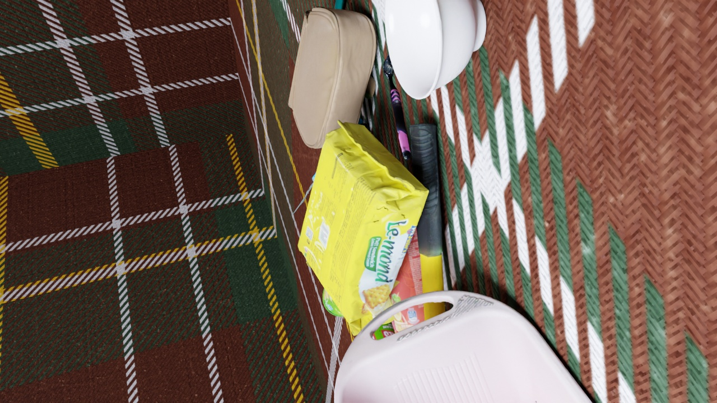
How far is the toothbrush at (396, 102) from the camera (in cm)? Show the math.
Edge pixels: (386, 57), (408, 160)
True span across the line of sight ≈ 12.8 cm
Span in the image = √((408 − 386)² + (160 − 57)²) = 105 px
Focal length ≈ 510 px
Depth = focal length × true span / span in the image = 510 × 12.8 / 105 = 62.2 cm
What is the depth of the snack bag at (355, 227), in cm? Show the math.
Edge pixels: (339, 122), (357, 334)
True span across the line of sight ≈ 26.8 cm
Span in the image = √((357 − 339)² + (334 − 122)²) = 213 px
Depth = focal length × true span / span in the image = 510 × 26.8 / 213 = 64.2 cm
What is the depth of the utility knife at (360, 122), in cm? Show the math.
Edge pixels: (365, 121), (293, 212)
True span across the line of sight ≈ 18.4 cm
Span in the image = √((365 − 293)² + (212 − 121)²) = 116 px
Depth = focal length × true span / span in the image = 510 × 18.4 / 116 = 80.9 cm
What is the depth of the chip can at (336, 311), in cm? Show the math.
Edge pixels: (321, 296), (392, 304)
True span across the line of sight ≈ 11.4 cm
Span in the image = √((392 − 321)² + (304 − 296)²) = 71 px
Depth = focal length × true span / span in the image = 510 × 11.4 / 71 = 81.9 cm
